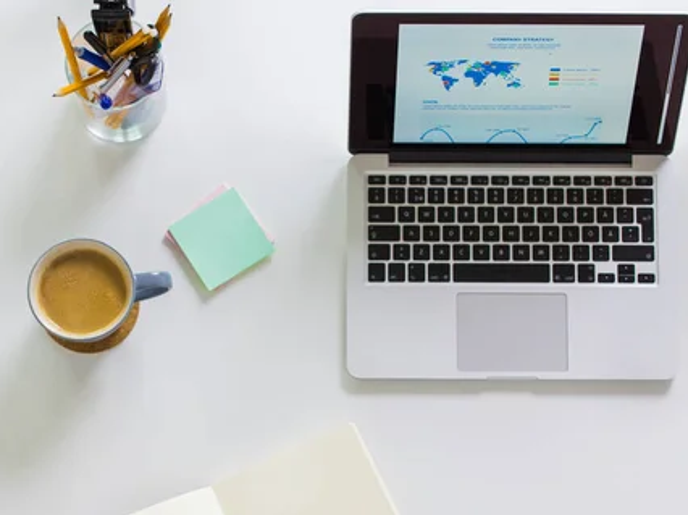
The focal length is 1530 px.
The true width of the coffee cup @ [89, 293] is 0.10 metres.
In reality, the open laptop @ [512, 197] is 0.33 metres wide.
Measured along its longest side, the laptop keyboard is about 0.26 metres.
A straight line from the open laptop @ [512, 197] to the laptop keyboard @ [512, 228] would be 0.03 metres long.
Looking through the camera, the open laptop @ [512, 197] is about 1.38 metres away.
